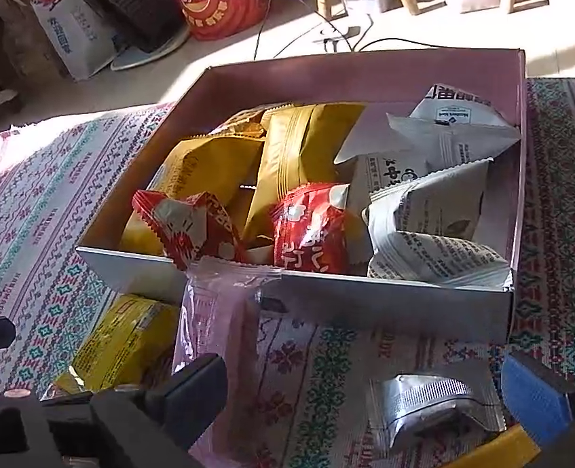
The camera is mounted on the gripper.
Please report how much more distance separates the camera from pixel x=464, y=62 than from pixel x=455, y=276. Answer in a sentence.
Pixel x=464, y=62 sits deeper in the scene than pixel x=455, y=276, by 11.4 cm.
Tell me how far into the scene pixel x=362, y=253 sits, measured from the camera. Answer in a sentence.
The camera sees pixel x=362, y=253 at a depth of 24.9 cm.
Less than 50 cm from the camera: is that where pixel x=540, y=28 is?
no
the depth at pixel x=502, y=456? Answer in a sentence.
The camera sees pixel x=502, y=456 at a depth of 17.6 cm.
